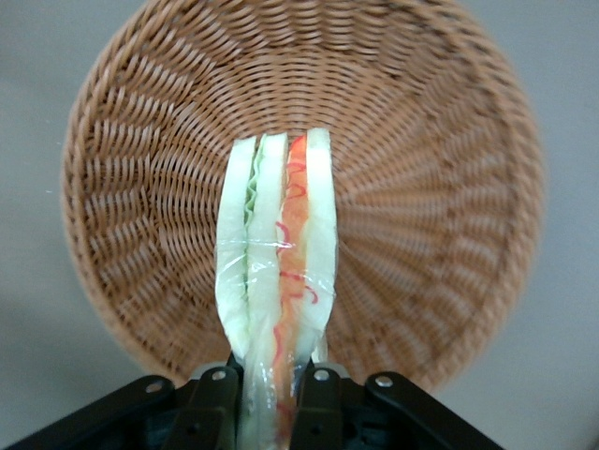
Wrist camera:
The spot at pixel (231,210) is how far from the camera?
Close to 145 mm.
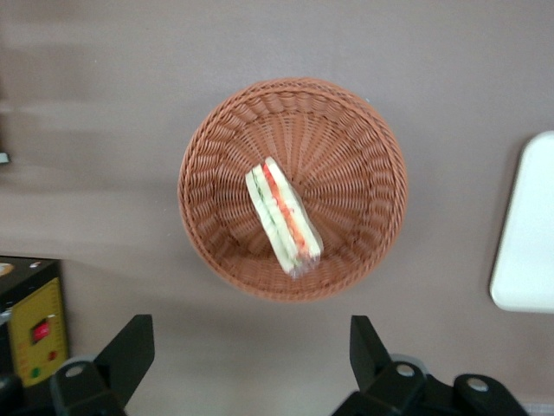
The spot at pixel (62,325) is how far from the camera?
Close to 530 mm.
